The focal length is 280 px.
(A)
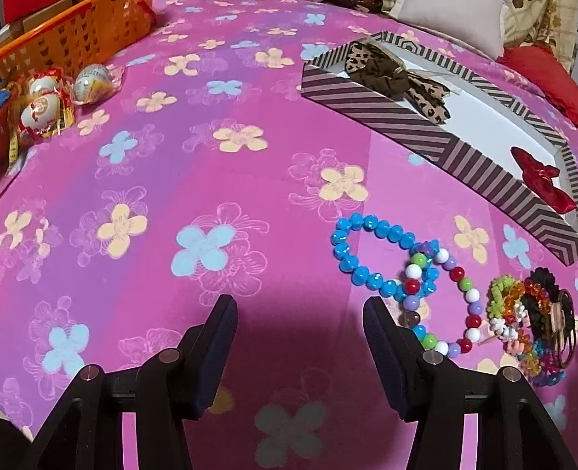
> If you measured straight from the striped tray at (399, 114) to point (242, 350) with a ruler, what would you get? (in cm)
About 21 centimeters
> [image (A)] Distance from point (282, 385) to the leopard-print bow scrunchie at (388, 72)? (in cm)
About 31 centimeters
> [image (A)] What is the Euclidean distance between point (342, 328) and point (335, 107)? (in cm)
About 20 centimeters
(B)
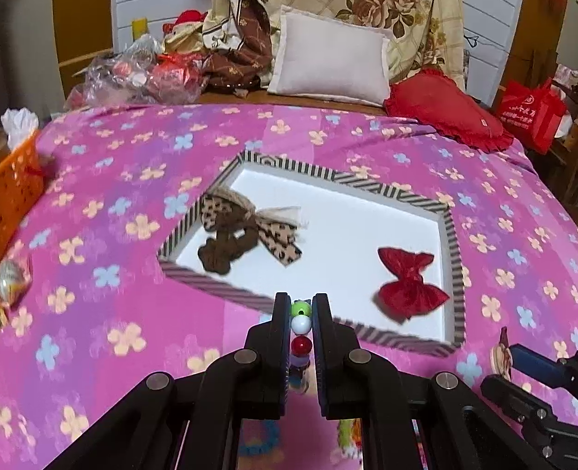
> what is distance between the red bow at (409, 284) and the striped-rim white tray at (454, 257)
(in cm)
About 9 centimeters
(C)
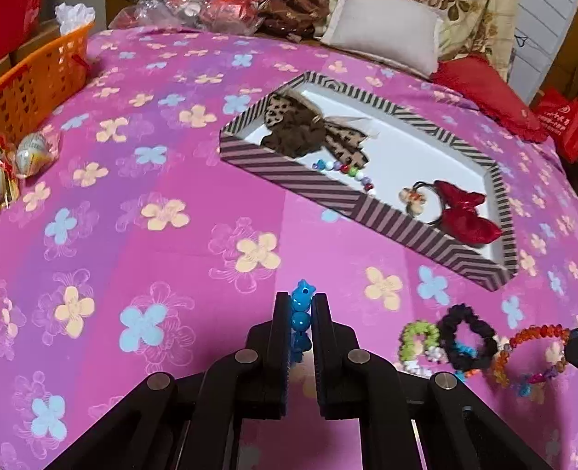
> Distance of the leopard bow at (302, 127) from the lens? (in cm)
About 31 centimeters
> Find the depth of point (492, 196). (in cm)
About 32 centimeters
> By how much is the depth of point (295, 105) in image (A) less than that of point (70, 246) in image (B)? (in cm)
5 centimeters
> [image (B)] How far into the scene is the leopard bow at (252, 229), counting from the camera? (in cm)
About 33 centimeters
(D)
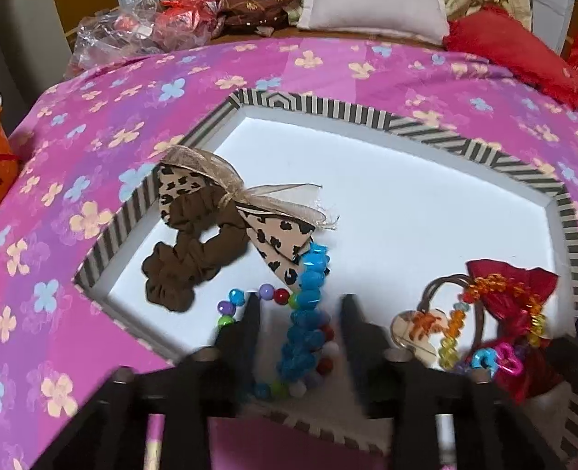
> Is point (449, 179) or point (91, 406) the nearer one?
Point (91, 406)
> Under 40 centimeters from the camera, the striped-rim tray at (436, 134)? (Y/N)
Y
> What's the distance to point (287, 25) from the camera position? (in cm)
About 60 centimeters
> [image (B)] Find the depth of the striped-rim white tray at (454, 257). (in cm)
About 31 centimeters
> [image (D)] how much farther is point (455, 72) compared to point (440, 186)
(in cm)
About 11 centimeters
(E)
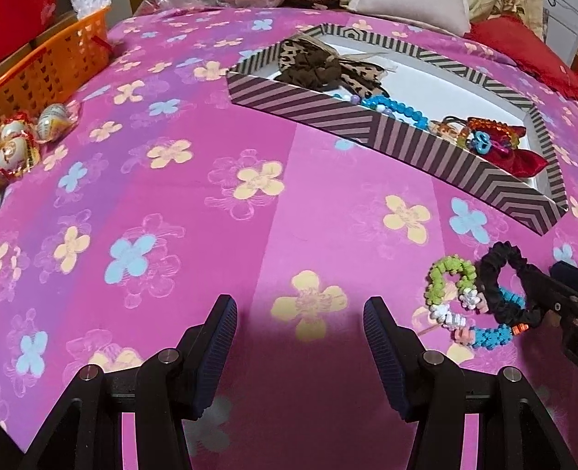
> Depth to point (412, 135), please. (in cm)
About 19 centimeters
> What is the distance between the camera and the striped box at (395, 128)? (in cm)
About 19 centimeters
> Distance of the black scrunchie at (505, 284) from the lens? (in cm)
About 15 centimeters
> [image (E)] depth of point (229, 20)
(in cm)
About 48 centimeters
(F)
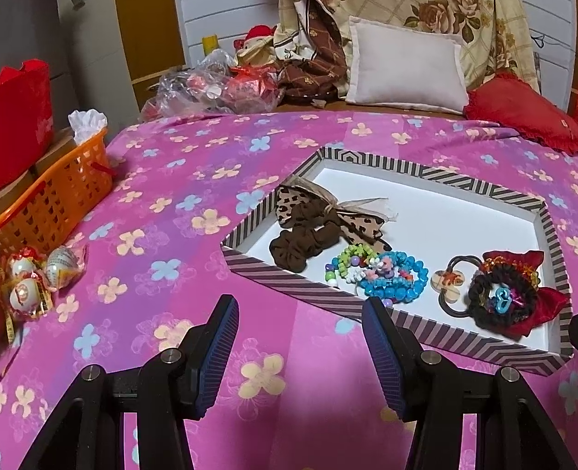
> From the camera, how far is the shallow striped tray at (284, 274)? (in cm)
About 23 centimeters
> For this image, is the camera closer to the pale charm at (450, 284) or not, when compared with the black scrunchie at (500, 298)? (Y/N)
N
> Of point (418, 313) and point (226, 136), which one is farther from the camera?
Point (226, 136)
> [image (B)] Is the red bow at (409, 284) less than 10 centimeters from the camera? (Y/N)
N
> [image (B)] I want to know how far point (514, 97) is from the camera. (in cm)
About 92 centimeters
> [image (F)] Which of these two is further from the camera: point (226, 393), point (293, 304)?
Point (293, 304)
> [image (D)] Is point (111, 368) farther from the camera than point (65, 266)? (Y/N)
N
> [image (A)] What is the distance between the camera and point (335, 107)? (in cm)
About 24 centimeters
